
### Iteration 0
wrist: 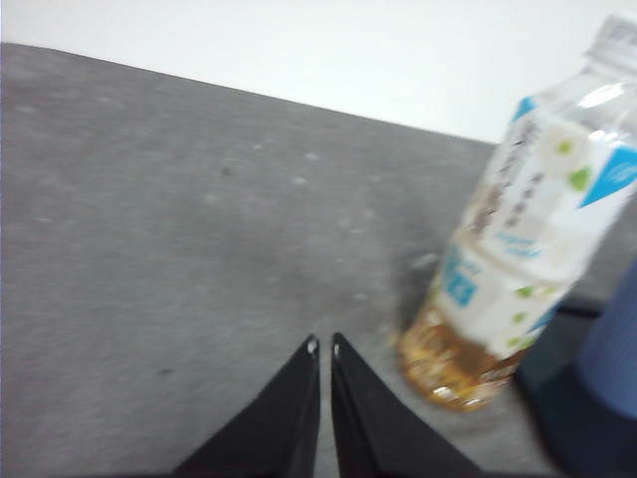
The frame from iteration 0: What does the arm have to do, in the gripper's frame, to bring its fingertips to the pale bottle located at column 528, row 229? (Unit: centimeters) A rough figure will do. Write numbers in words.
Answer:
right nine centimetres; up zero centimetres; forward nine centimetres

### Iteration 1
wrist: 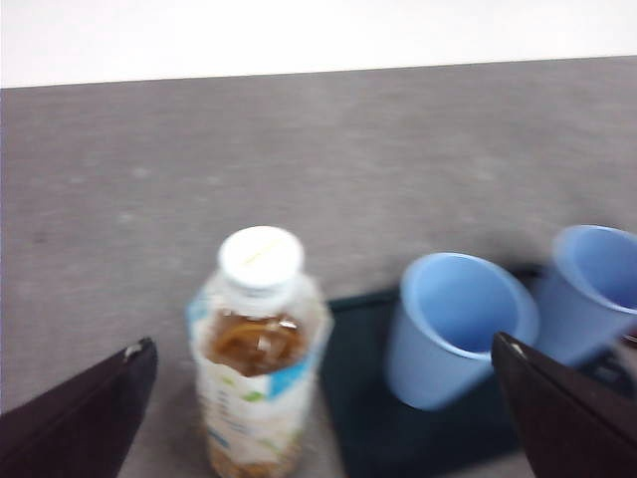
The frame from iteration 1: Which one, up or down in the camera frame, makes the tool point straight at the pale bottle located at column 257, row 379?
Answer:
down
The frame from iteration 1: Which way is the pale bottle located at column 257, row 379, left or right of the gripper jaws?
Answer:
left
